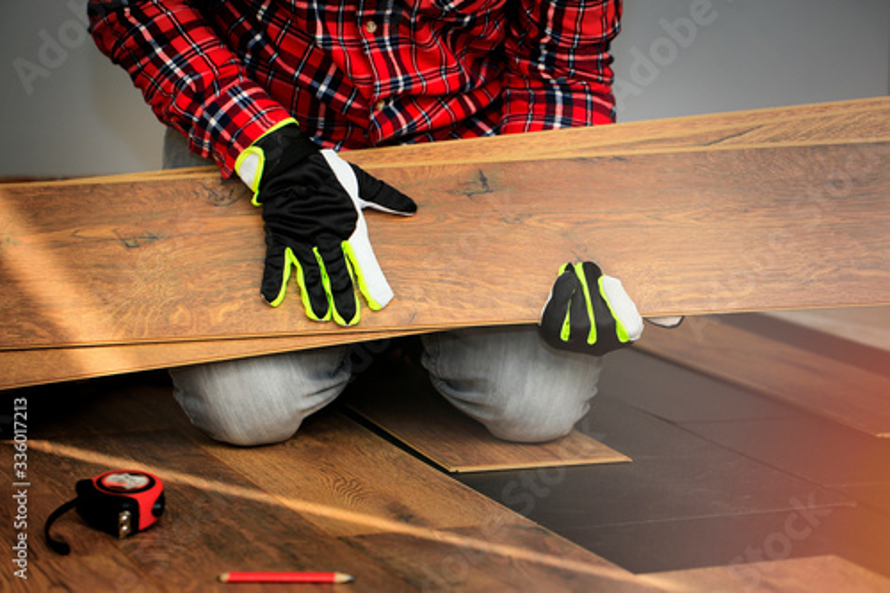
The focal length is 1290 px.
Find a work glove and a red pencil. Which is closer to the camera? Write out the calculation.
Work glove: at (317, 223), depth ~ 138.0 cm
Red pencil: at (285, 577), depth ~ 115.6 cm
Depths: 115.6 < 138.0
Answer: red pencil
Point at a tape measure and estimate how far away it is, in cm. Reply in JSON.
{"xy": [113, 504], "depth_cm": 122.2}
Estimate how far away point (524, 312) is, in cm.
142.8
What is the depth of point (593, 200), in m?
1.449
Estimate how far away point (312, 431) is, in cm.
151.0
